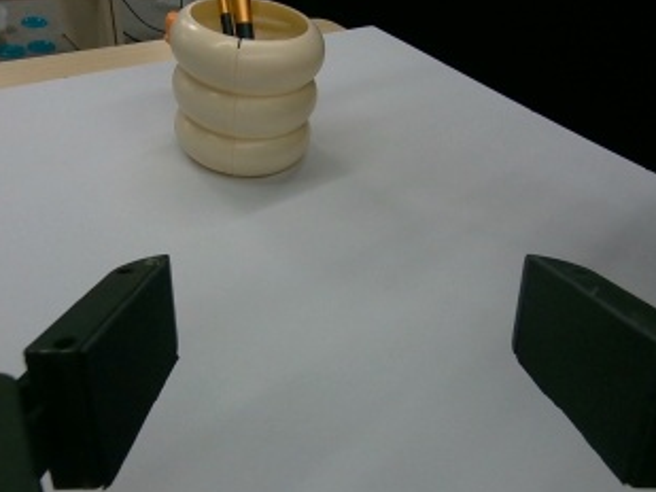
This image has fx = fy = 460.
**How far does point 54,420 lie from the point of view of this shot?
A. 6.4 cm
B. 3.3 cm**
A. 6.4 cm

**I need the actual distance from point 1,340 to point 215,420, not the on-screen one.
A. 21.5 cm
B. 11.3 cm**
B. 11.3 cm

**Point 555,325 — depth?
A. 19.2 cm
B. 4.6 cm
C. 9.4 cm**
C. 9.4 cm

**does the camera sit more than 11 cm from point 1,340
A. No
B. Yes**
B. Yes

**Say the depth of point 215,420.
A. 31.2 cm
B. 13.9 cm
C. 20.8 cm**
C. 20.8 cm

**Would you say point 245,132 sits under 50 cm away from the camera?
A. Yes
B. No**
A. Yes

